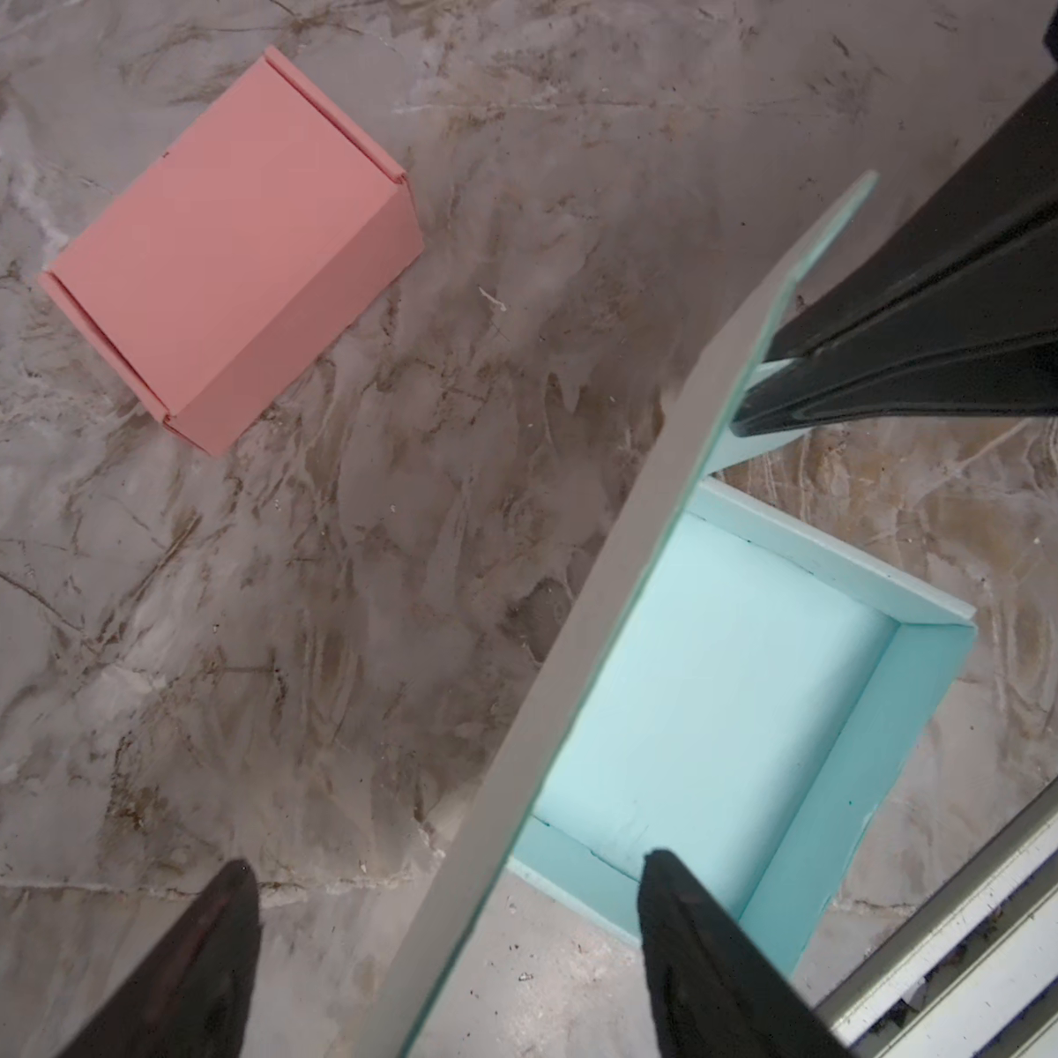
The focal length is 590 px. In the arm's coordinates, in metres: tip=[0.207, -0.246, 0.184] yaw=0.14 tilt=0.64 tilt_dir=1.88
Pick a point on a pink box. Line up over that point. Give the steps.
Pink box: pixel (255, 240)
Going straight down, the gripper lands at: (489, 746)
Error right in the image: about -0.102 m
Error up in the image: about 0.213 m
Image right, in the arm's axes = (cos(yaw), sin(yaw)) = (cos(0.14), sin(0.14)) = (0.990, 0.140)
Image up, in the arm's axes = (-sin(yaw), cos(yaw)) = (-0.140, 0.990)
Move = error right * image right + error up * image up = -0.102 * (0.990, 0.140) + 0.213 * (-0.140, 0.990) = (-0.131, 0.197) m
New position = tip + move = (0.207, -0.246) + (-0.131, 0.197) = (0.076, -0.049) m
Length of the move = sqrt((-0.131)^2 + 0.197^2) = 0.237 m
Lined up before moving (within 0.02 m)? 0.237 >= 0.02, so no
